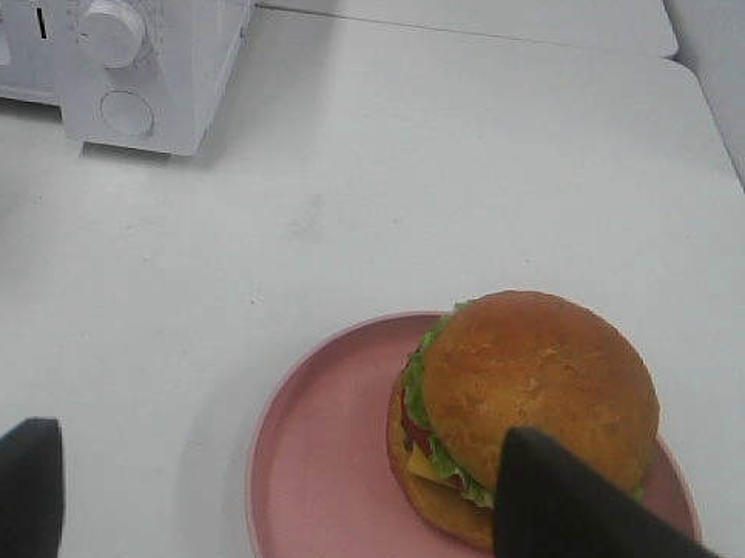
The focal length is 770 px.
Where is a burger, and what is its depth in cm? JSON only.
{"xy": [520, 415], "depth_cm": 28.9}
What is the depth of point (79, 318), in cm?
44.5
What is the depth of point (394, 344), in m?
0.414
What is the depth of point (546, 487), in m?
0.104
